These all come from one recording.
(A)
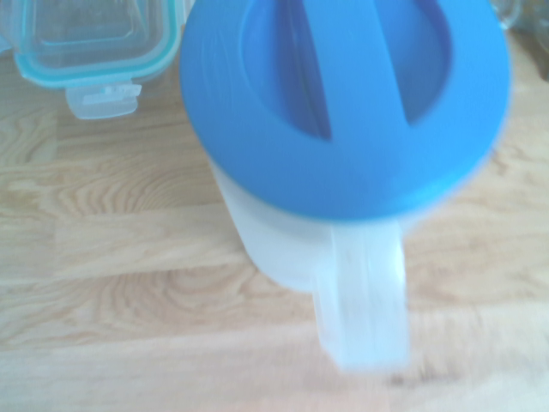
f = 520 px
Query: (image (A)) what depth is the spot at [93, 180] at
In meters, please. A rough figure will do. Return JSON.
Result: {"estimate_m": 0.44}
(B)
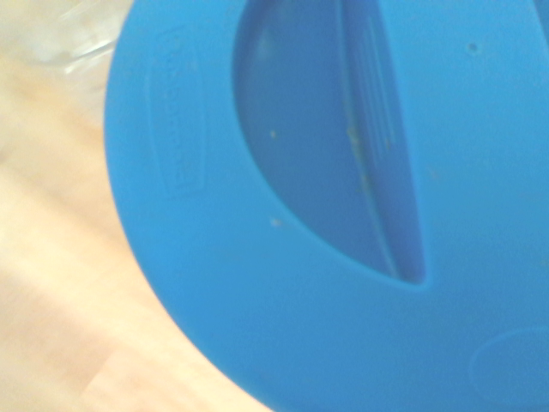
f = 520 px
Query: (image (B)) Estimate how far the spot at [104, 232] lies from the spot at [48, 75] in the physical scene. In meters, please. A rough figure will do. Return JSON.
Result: {"estimate_m": 0.13}
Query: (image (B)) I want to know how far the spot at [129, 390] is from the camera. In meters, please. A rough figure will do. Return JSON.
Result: {"estimate_m": 0.37}
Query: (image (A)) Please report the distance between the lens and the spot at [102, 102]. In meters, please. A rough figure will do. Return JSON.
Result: {"estimate_m": 0.40}
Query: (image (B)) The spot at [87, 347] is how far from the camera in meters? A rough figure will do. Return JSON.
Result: {"estimate_m": 0.38}
